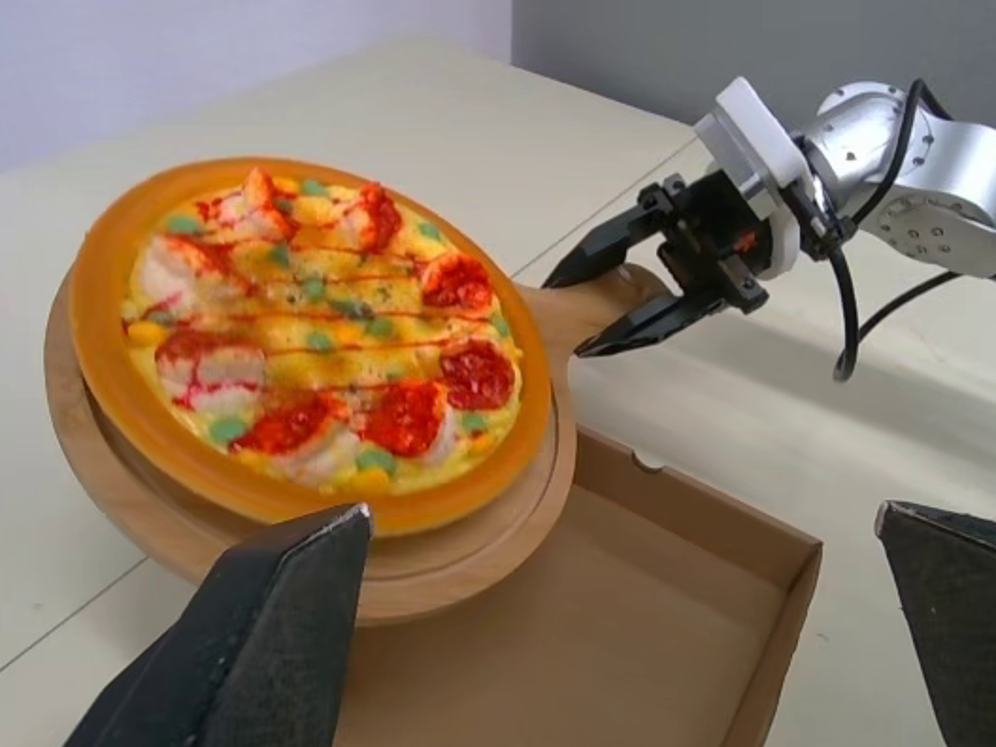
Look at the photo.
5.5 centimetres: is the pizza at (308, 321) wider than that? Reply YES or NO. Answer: YES.
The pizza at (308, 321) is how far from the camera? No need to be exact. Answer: Approximately 25 centimetres.
